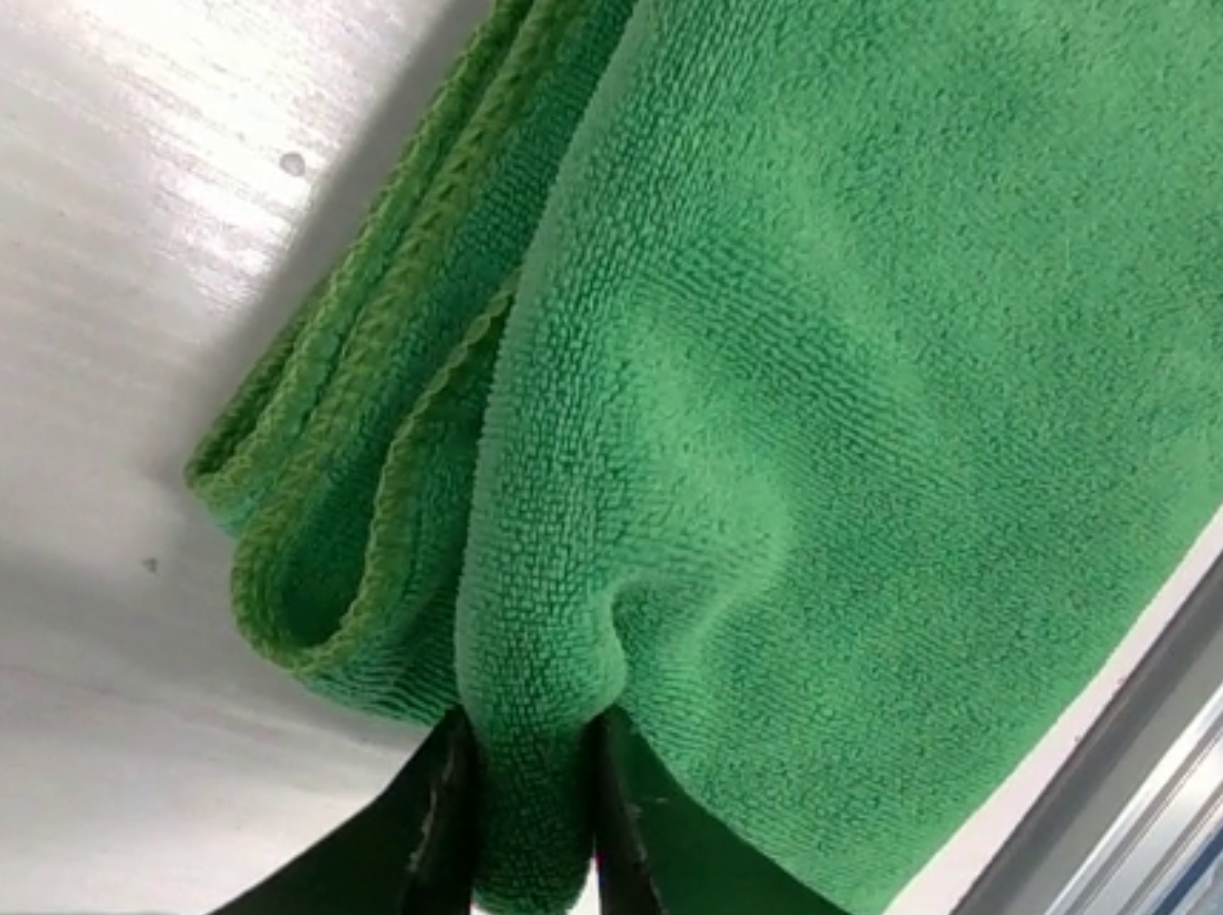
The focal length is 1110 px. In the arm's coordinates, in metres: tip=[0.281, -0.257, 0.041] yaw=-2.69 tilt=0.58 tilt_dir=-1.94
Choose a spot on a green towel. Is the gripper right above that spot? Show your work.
Green towel: at (836, 283)
Going straight down, the gripper lands at: (528, 717)
Offset right in the picture ~ 0.048 m
Offset up in the picture ~ 0.052 m
Picture right, in the arm's axes = (cos(yaw), sin(yaw)) = (cos(-2.69), sin(-2.69)) = (-0.900, -0.436)
Picture up, in the arm's axes = (-sin(yaw), cos(yaw)) = (0.436, -0.900)
Move = offset right * picture right + offset up * picture up = 0.048 * (-0.900, -0.436) + 0.052 * (0.436, -0.900) = (-0.021, -0.068) m
New position = tip + move = (0.281, -0.257) + (-0.021, -0.068) = (0.260, -0.325) m
Distance to move = sqrt((-0.021)**2 + (-0.068)**2) = 0.071 m
Lined up (within 0.02 m)? 0.071 >= 0.02, so no
